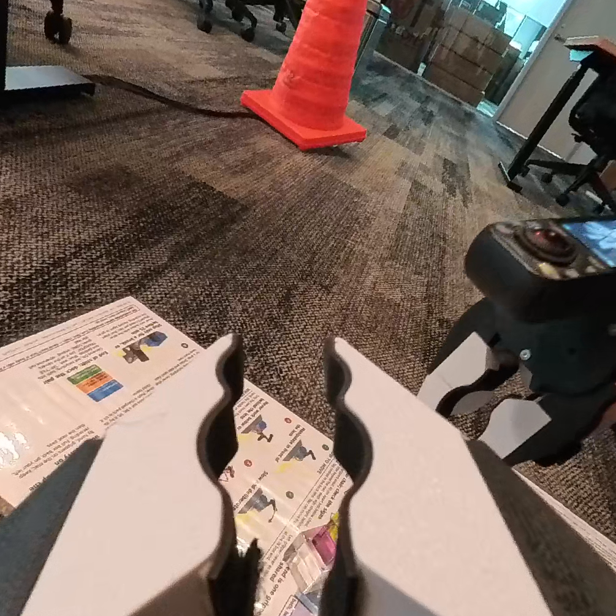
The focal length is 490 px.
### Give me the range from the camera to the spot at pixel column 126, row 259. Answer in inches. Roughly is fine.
27 inches.

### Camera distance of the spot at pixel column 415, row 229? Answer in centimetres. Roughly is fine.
139 centimetres.

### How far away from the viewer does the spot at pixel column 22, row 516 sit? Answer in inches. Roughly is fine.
3 inches.

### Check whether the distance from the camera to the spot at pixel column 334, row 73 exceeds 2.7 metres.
Nope.

